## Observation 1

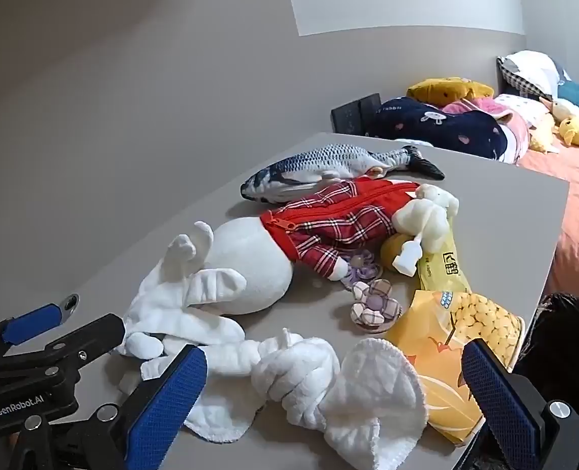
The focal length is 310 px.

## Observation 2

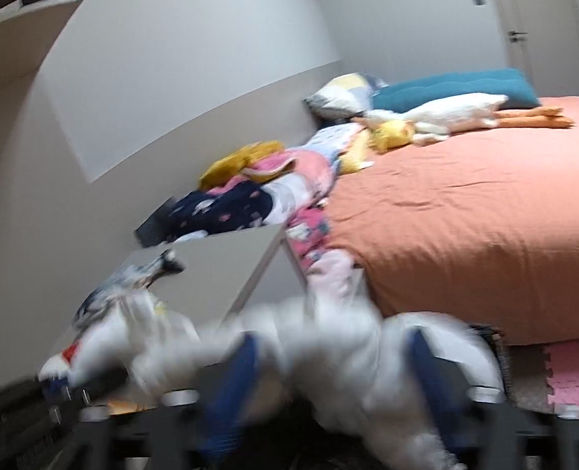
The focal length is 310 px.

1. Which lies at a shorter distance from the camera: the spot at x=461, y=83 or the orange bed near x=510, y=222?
The orange bed near x=510, y=222.
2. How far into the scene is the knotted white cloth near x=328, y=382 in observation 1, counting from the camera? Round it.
Approx. 16 cm.
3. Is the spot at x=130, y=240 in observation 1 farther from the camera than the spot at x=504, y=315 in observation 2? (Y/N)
N.
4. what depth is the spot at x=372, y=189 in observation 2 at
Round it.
Approx. 113 cm.
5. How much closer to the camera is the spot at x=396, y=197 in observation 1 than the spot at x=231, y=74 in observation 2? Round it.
92 cm.
